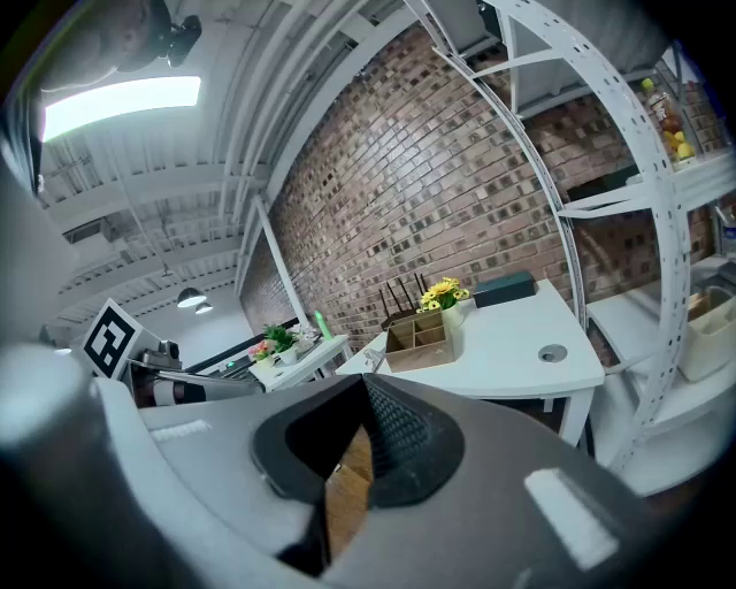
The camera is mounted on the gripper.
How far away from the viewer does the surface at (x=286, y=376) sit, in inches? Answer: 31.8 inches from the camera.
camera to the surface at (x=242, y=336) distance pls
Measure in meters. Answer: Around 3.910 meters.
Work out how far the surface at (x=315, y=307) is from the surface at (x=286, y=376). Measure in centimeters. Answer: Around 102.4 centimeters, point to point.
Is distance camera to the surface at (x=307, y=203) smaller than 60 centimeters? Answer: Nope
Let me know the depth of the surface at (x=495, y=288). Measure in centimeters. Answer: The surface at (x=495, y=288) sits about 58.5 centimeters away.
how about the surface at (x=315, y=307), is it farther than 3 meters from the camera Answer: Nope
